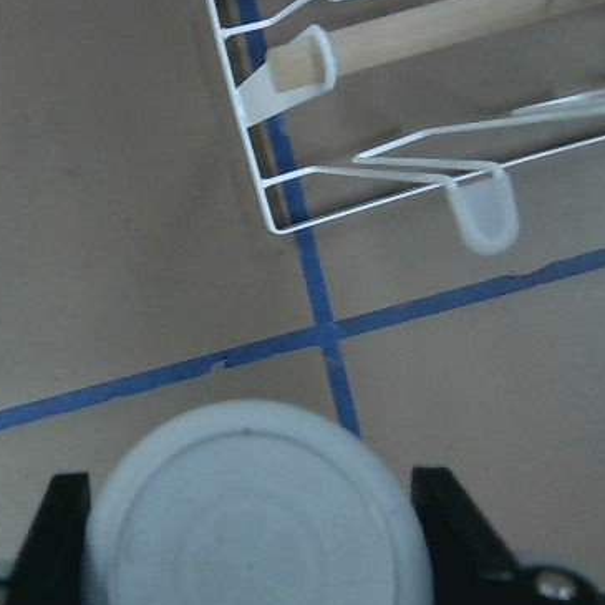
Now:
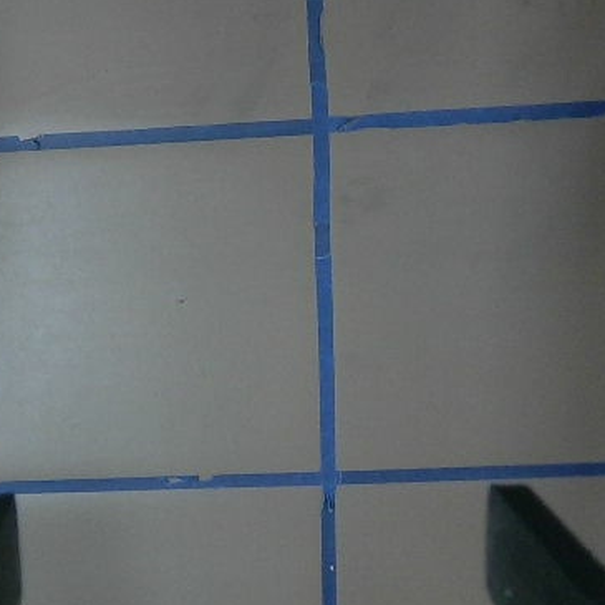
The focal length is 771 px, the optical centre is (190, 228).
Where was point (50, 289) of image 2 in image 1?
out of view
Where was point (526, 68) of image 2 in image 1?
[106, 338]
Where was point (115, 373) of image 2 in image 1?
out of view
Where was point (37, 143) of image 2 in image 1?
out of view
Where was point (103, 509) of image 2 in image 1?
out of view
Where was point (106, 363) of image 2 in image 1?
out of view
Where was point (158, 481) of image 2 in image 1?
out of view
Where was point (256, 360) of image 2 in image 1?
out of view
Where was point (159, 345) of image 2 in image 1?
out of view
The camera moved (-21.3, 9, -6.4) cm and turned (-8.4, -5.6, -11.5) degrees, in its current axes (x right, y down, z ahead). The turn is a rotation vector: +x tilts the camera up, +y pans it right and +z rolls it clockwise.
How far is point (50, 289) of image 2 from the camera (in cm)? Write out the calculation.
Match in image 1: out of view, so can't triangulate
Depth by eye ≈ 51.2 cm
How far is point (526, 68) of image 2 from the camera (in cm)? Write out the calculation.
Match in image 1: (106, 338)
Lens distortion: small
Without the rotation = (106, 338) rotated by (8.4, 5.6, 11.5) degrees = (173, 213)
Parallax in x = 173 − 526 = -353 px
Pixels from centre = 173 − 190 = -17 px
Depth = (focal length × move right − pixels from centre × move ahead) / parallax = (771 × (-21.3) − (-17) × (-6.4)) / (-353) = (-16422.3 − 108.8) / (-353) = -16531.1 / (-353) = 46.8 cm
